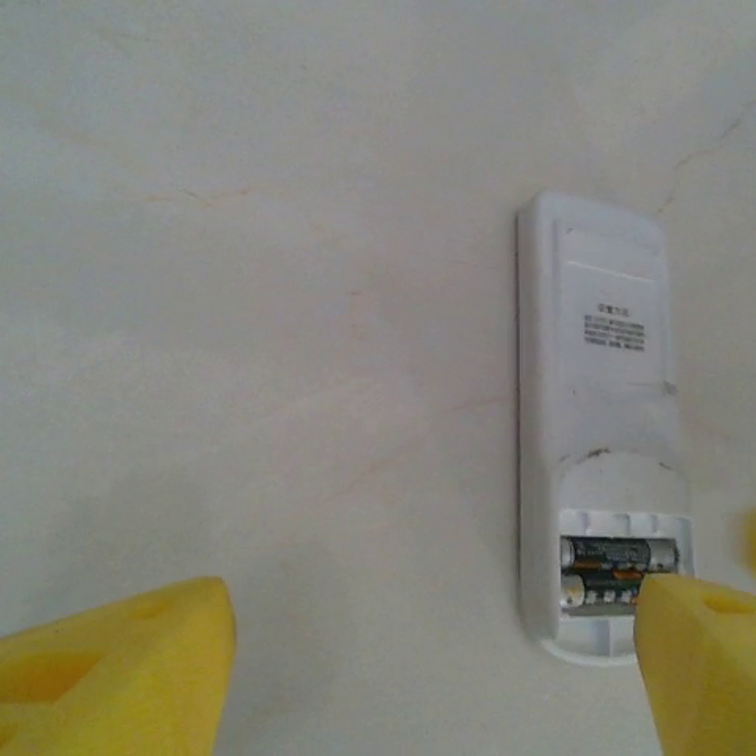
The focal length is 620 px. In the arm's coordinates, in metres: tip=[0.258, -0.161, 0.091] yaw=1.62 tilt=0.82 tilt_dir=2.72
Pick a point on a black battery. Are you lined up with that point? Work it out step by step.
Black battery: pixel (583, 552)
Where the gripper would land if lowered straight down: (307, 581)
Error right in the image ≈ 0.074 m
Error up in the image ≈ 0.006 m
Image right, in the arm's axes = (cos(yaw), sin(yaw)) = (cos(1.62), sin(1.62)) = (-0.049, 0.999)
Image up, in the arm's axes = (-sin(yaw), cos(yaw)) = (-0.999, -0.049)
Move = error right × image right + error up × image up = 0.074 × (-0.049, 0.999) + 0.006 × (-0.999, -0.049) = (-0.010, 0.074) m
Target = tip + move = (0.258, -0.161) + (-0.010, 0.074) = (0.248, -0.087) m
Length of the move = √((-0.010)² + 0.074²) = 0.075 m
Lined up (within 0.02 m)? 0.075 ≥ 0.02, so no
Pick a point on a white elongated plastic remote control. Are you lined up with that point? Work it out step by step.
White elongated plastic remote control: pixel (604, 495)
Where the gripper would land if lowered straight down: (307, 581)
Error right in the image ≈ 0.081 m
Error up in the image ≈ 0.022 m
Image right, in the arm's axes = (cos(yaw), sin(yaw)) = (cos(1.62), sin(1.62)) = (-0.049, 0.999)
Image up, in the arm's axes = (-sin(yaw), cos(yaw)) = (-0.999, -0.049)
Move = error right × image right + error up × image up = 0.081 × (-0.049, 0.999) + 0.022 × (-0.999, -0.049) = (-0.026, 0.080) m
Target = tip + move = (0.258, -0.161) + (-0.026, 0.080) = (0.232, -0.081) m
Length of the move = √((-0.026)² + 0.080²) = 0.084 m
Lined up (within 0.02 m)? 0.084 ≥ 0.02, so no
